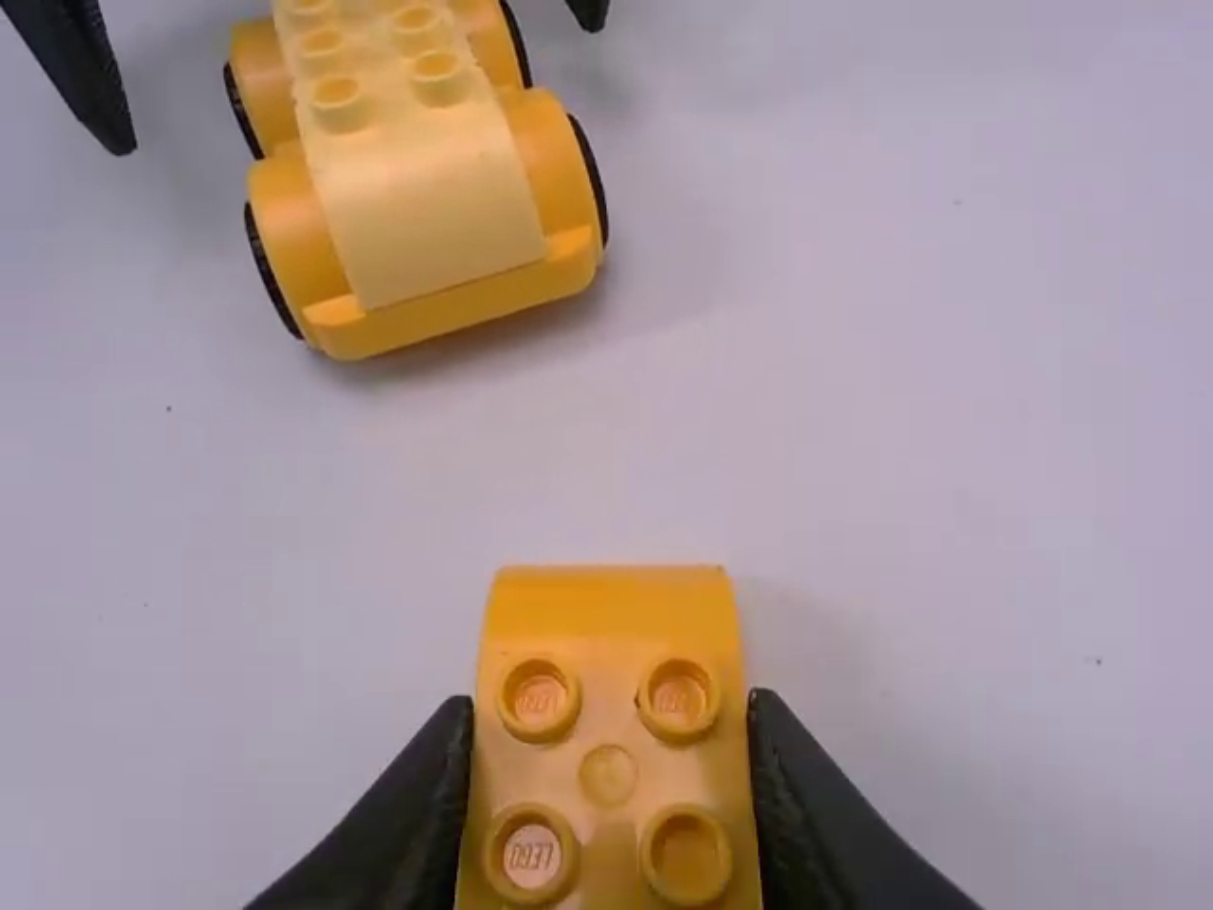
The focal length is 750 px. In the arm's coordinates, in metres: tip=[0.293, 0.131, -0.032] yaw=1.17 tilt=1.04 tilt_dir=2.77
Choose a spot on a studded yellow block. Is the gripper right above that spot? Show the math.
Studded yellow block: at (609, 804)
Spot straight below the gripper: (614, 736)
Error right in the picture ≈ 0.001 m
Error up in the picture ≈ -0.009 m
Picture right, in the arm's axes = (cos(yaw), sin(yaw)) = (cos(1.17), sin(1.17)) = (0.390, 0.921)
Picture up, in the arm's axes = (-sin(yaw), cos(yaw)) = (-0.921, 0.390)
Move = error right × picture right + error up × picture up = 0.001 × (0.390, 0.921) + (-0.009) × (-0.921, 0.390) = (0.009, -0.003) m
New position = tip + move = (0.293, 0.131) + (0.009, -0.003) = (0.302, 0.128) m
Distance to move = √(0.009² + (-0.003)²) = 0.009 m
Lined up (within 0.02 m)? 0.009 < 0.02, so yes
